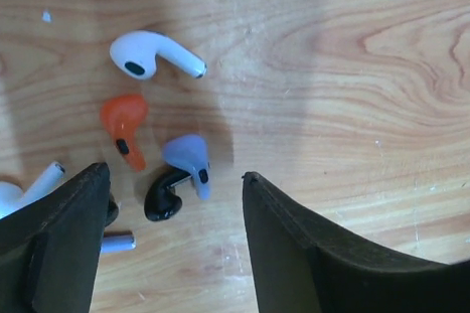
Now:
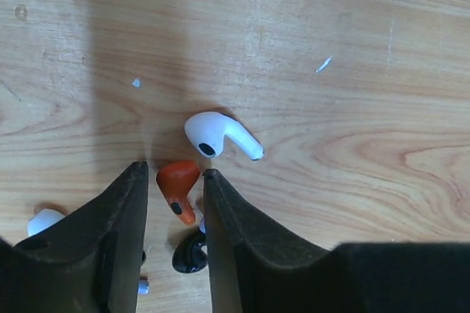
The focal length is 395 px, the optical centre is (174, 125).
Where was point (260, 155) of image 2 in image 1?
[202, 70]
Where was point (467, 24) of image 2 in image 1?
out of view
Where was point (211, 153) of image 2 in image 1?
[142, 72]
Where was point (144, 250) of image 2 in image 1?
[116, 206]
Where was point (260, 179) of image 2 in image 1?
[214, 101]
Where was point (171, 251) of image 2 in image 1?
[141, 202]
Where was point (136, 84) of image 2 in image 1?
[46, 18]
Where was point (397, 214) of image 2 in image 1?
[373, 112]
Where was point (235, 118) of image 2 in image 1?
[163, 34]
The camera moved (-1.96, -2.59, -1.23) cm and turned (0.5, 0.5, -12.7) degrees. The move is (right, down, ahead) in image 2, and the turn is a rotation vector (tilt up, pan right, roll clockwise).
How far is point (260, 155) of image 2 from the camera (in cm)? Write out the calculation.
Same point in image 1: (202, 70)
Lens distortion: small
Without the rotation = (202, 70) rotated by (-0.5, -0.5, 12.7) degrees = (210, 81)
Disparity in y = 81 - 155 = -74 px
Pixels from centre = 81 - 125 = -44 px
Depth = (focal length * move down - pixels from centre * move ahead) / disparity = (395 * (-2.59) - (-44) * (-1.23)) / (-74) = (-1023.05 - 54.12) / (-74) = -1077.17 / (-74) = 14.6 cm
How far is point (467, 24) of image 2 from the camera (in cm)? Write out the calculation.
Same point in image 1: out of view, so can't triangulate
Estimated depth ≈ 13.1 cm
